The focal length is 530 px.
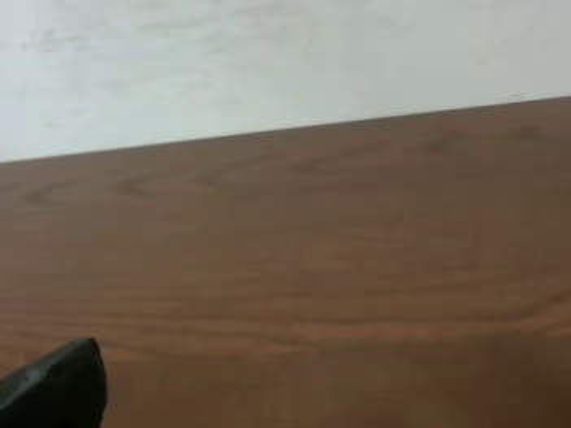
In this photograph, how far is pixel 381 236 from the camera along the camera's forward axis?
1.349 ft

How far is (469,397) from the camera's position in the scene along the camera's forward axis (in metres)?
0.28

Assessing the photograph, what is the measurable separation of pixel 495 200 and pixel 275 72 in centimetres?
29.0

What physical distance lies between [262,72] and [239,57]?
2.9 centimetres

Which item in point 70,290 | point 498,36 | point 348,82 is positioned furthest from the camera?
point 348,82

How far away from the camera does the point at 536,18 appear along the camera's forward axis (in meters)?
0.49

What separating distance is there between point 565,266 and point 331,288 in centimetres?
16.1

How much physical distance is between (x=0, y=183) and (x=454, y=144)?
531 mm

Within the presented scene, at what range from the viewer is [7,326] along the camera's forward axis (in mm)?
431

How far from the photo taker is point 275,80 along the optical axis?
1.938 ft

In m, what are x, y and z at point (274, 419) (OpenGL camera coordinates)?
(-0.005, -0.112, -0.298)

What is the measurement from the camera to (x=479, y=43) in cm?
51.8

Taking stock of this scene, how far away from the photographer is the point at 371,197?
0.46 m

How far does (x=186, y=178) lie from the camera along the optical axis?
0.58 m

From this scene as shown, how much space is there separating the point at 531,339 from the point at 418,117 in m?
0.33

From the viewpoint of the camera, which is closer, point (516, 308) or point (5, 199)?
point (516, 308)

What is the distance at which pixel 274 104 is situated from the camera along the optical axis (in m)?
0.61

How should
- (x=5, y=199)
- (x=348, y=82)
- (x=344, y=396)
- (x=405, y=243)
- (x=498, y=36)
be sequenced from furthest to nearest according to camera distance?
(x=5, y=199) → (x=348, y=82) → (x=498, y=36) → (x=405, y=243) → (x=344, y=396)

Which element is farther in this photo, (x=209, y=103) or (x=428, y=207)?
(x=209, y=103)

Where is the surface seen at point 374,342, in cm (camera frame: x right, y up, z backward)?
(5.6, -7.9, -32.4)

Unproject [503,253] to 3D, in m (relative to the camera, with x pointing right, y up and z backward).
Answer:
(0.156, -0.028, -0.360)

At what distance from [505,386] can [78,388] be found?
9.55 inches

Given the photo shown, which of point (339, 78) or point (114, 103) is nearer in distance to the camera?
point (339, 78)
